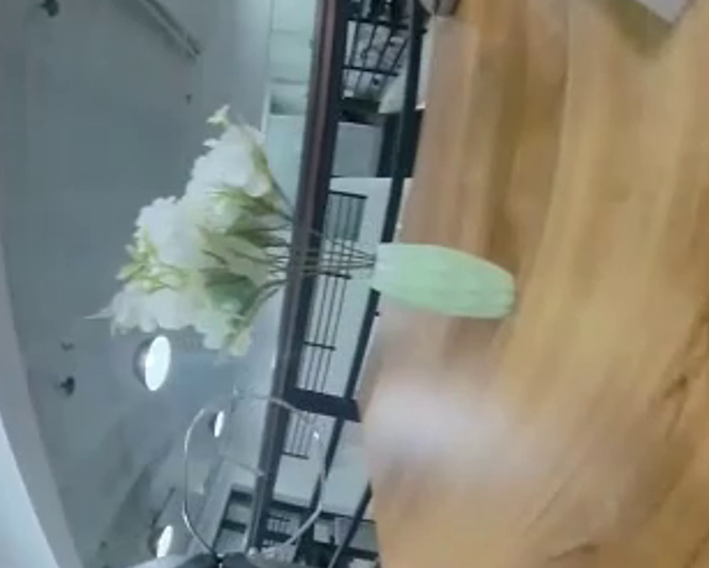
<question>Could you tell me how far apart point (x=465, y=483) and point (x=218, y=315) really are? A rough figure will do.</question>
<answer>26 centimetres.</answer>
<question>How far into the scene is point (x=465, y=483), counting from the camera? A rough figure will do.</question>
<answer>30 centimetres.</answer>
<question>Now determine: point (x=61, y=84) or point (x=239, y=142), which is farther from the camera?</question>
<answer>Point (x=61, y=84).</answer>
<question>Checking: how far is point (x=481, y=423) from my camera right now? A rough figure will do.</question>
<answer>31 centimetres.</answer>
<question>Depth of point (x=218, y=315) from the viewer? A rough figure will do.</question>
<answer>23 centimetres.</answer>
<question>Measure how far point (x=414, y=368) and point (x=239, y=142) are from each other. A rough figure will do.</question>
<answer>40 centimetres.</answer>
<question>Point (x=414, y=368): how much farther than point (x=527, y=541)? A rough figure will do.</question>
<answer>32 centimetres.</answer>
